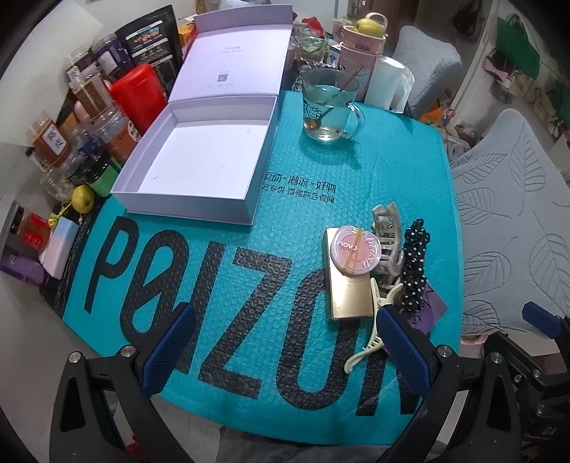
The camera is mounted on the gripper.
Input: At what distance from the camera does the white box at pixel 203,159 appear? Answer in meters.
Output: 0.325
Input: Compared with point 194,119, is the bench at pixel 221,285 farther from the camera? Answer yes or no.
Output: no
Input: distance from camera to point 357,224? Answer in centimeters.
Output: 28.0
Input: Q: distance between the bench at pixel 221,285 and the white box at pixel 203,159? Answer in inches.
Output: 8.2
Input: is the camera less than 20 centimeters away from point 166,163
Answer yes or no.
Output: no
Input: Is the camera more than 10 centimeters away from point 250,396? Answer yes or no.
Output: yes
